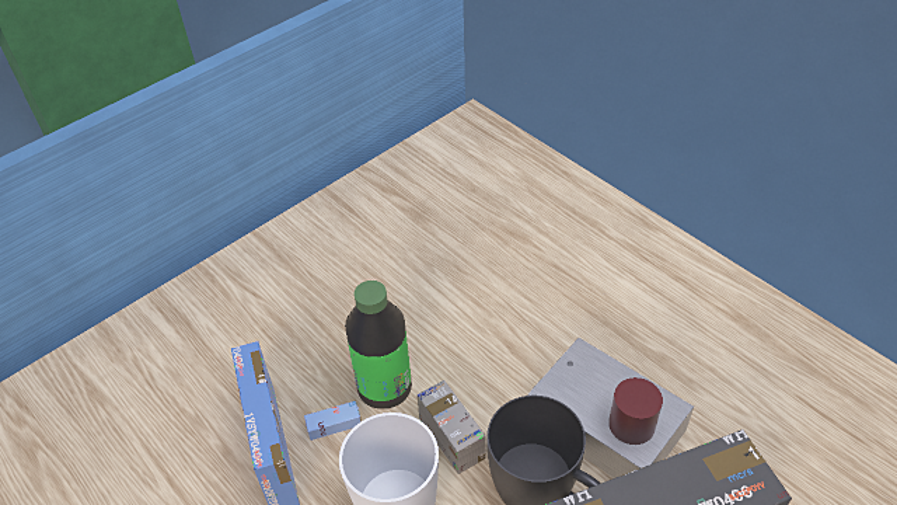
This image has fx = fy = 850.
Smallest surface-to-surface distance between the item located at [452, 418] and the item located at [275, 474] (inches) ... 5.3
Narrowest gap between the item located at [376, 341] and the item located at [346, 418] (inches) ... 0.4
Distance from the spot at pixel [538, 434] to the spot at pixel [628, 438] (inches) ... 3.5
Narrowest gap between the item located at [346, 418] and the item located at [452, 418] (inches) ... 2.3
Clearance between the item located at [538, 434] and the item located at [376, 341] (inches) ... 4.5
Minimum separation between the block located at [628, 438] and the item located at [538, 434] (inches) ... 0.4
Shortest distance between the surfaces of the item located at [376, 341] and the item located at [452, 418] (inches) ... 1.0
